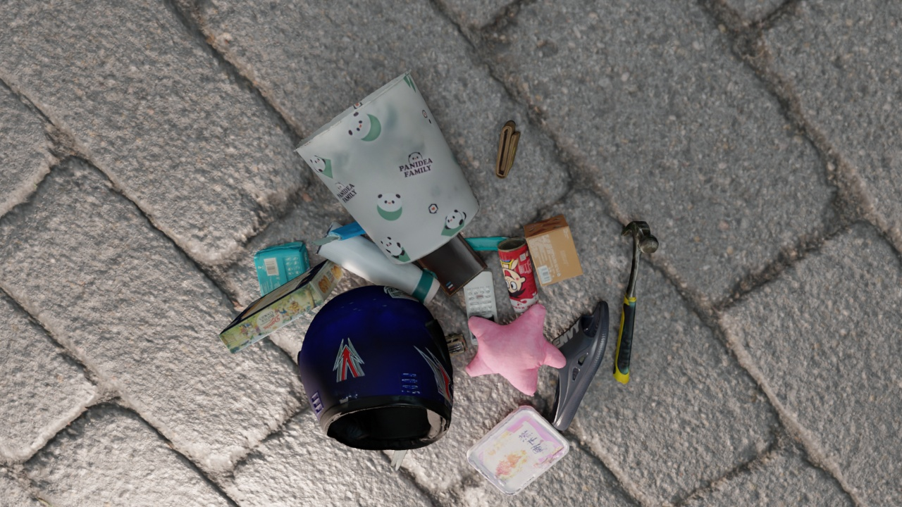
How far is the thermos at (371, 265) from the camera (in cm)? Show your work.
Opposite edges: (331, 241), (436, 294)
Physical span across the view ≈ 21.1 cm
Span in the image = √((436 - 331)² + (294 - 241)²) = 118 px
Focal length ≈ 650 px
Distance = focal length · physical span / span in the image = 650 · 21.1 / 118 = 116.2 cm
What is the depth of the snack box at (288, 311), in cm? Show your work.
Opposite edges: (222, 341), (342, 271)
Physical span across the view ≈ 23.8 cm
Span in the image = √((342 - 222)² + (341 - 271)²) = 139 px
Distance = focal length · physical span / span in the image = 650 · 23.8 / 139 = 111.3 cm
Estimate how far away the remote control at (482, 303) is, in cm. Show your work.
Opposite edges: (468, 282), (477, 344)
Physical span across the view ≈ 11.9 cm
Span in the image = √((477 - 468)² + (344 - 282)²) = 63 px
Distance = focal length · physical span / span in the image = 650 · 11.9 / 63 = 122.8 cm
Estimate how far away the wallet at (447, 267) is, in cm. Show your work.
Opposite edges: (441, 287), (479, 255)
Physical span across the view ≈ 9.1 cm
Span in the image = √((479 - 441)² + (287 - 255)²) = 50 px
Distance = focal length · physical span / span in the image = 650 · 9.1 / 50 = 118.3 cm
